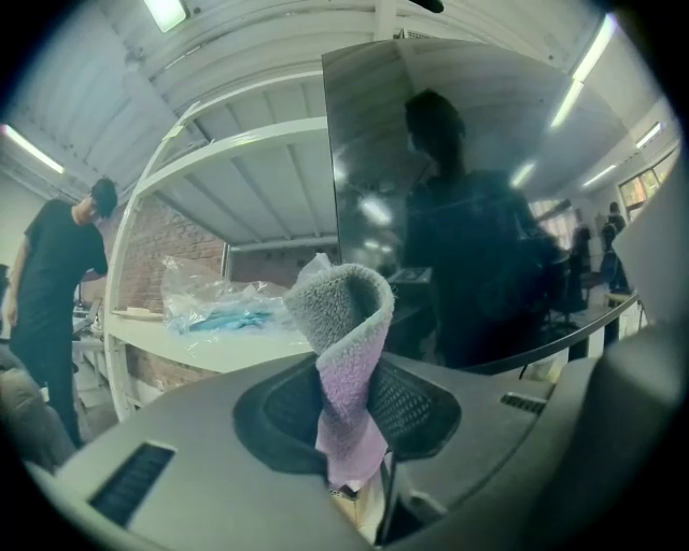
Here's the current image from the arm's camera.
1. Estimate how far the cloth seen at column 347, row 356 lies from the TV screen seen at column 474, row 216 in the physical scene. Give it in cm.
17
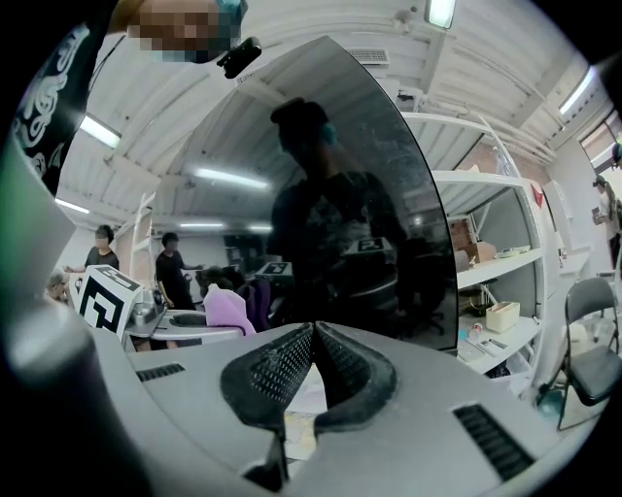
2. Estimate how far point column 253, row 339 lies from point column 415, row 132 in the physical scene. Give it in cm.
122
